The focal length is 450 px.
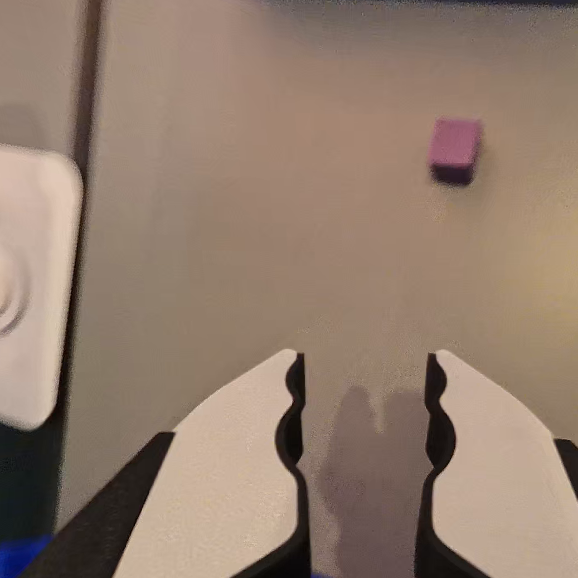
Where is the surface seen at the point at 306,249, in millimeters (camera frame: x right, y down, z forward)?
(16, -24, 320)

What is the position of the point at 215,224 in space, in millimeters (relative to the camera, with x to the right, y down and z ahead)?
(-47, -41, 355)

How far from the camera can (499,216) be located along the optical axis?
10.42 inches

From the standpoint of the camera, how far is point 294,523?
0.07 meters

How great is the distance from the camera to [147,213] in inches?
15.07

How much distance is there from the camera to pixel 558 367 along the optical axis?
237 millimetres

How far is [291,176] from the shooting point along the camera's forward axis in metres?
0.33

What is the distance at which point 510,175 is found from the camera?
0.27m

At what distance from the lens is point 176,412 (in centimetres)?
35.5

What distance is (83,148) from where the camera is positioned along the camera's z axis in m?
0.42

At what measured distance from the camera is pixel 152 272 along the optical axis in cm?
37.7
